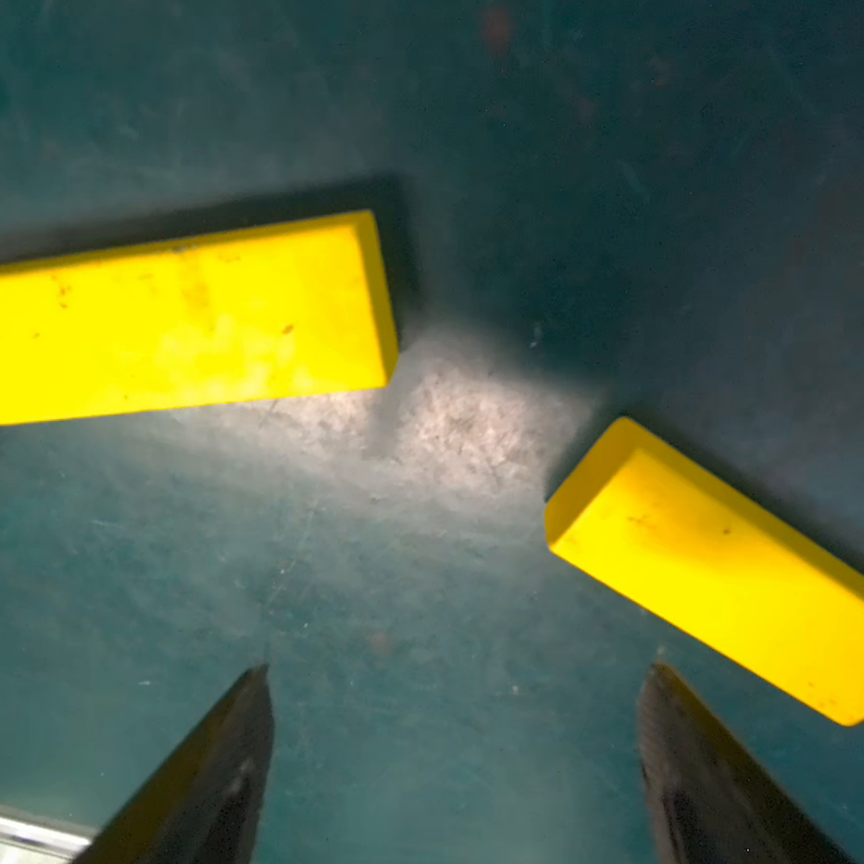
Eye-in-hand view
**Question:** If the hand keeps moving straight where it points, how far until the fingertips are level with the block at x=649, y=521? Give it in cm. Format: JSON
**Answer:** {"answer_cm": 2.7}

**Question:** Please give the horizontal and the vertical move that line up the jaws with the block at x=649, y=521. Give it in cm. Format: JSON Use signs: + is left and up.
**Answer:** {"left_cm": -4.3, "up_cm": 2.0}

